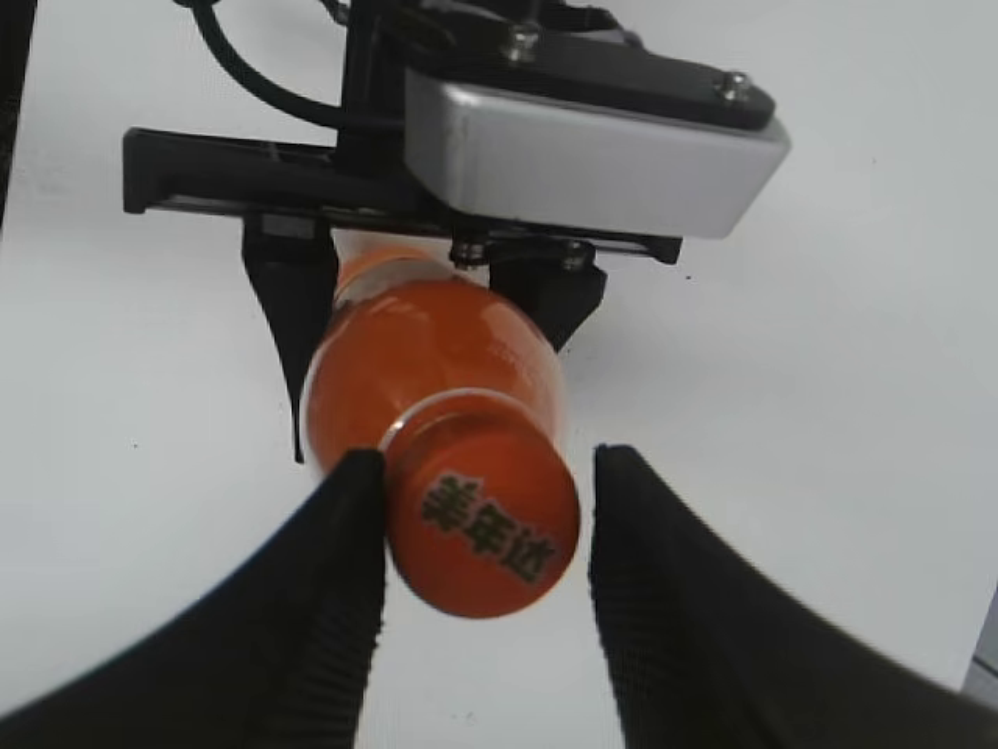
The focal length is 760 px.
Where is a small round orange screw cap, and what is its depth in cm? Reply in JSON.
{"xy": [484, 503], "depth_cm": 10.7}
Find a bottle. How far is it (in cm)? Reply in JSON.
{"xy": [431, 373], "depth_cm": 14.1}
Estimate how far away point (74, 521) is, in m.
0.321
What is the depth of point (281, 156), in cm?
19.2
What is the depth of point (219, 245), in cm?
31.8
